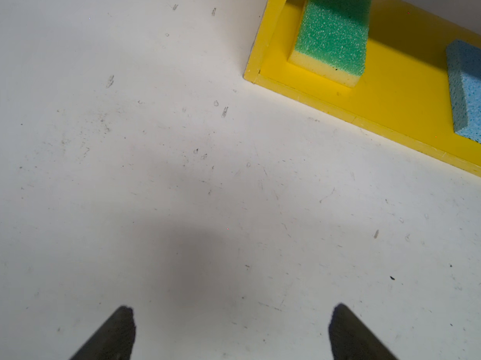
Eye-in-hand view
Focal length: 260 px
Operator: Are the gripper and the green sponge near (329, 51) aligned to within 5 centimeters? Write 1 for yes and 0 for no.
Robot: 0
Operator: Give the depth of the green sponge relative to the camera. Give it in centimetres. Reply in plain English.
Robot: The range from the camera to the green sponge is 24 centimeters.
